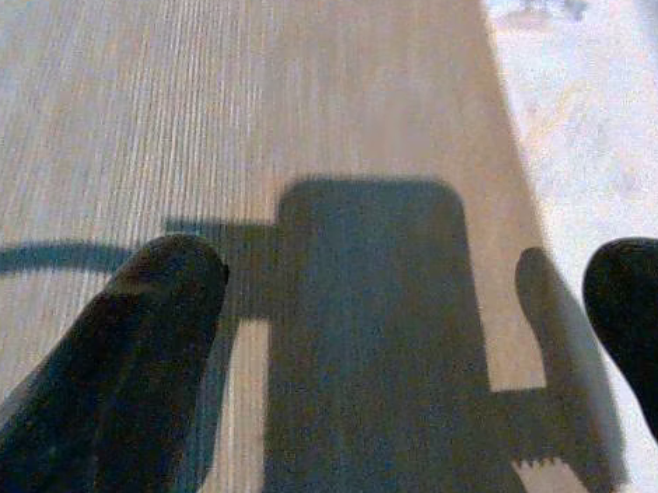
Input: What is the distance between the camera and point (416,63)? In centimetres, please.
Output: Around 16.2 centimetres
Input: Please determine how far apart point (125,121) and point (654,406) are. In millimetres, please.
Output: Around 122 millimetres
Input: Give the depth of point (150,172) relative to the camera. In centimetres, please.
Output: Around 13.0 centimetres
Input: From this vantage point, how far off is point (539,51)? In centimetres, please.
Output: Around 17.7 centimetres
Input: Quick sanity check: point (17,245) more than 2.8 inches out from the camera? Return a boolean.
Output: True
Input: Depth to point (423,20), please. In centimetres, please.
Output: Around 17.2 centimetres
